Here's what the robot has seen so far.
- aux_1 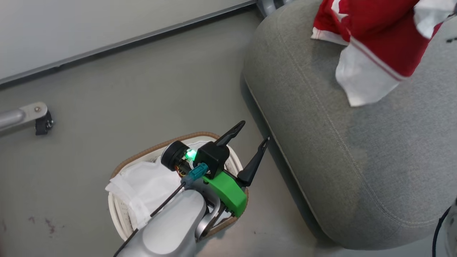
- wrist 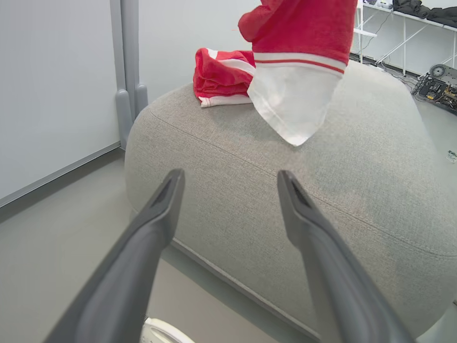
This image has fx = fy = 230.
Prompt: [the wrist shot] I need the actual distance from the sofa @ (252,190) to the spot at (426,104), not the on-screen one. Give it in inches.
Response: 115.8

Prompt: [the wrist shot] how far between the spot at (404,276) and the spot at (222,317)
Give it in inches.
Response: 13.2

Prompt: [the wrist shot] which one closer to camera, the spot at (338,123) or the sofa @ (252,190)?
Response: sofa @ (252,190)

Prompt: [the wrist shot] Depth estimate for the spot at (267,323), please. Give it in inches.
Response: 18.7

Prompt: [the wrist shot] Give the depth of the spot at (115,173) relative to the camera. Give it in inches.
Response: 27.4

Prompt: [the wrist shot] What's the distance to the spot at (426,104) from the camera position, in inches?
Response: 91.9

